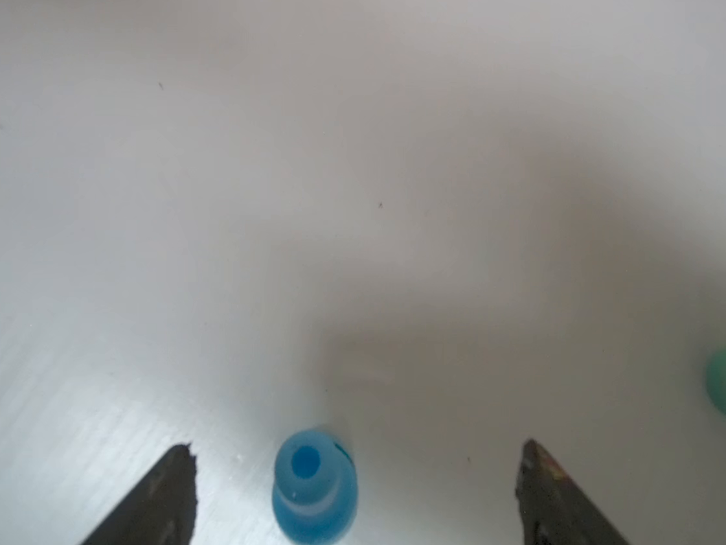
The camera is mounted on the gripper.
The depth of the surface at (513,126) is 17.0 centimeters.
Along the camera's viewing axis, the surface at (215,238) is 15.4 centimeters out.
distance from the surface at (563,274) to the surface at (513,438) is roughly 5.9 centimeters
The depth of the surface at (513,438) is 16.2 centimeters.
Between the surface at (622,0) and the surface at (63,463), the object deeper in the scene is the surface at (622,0).
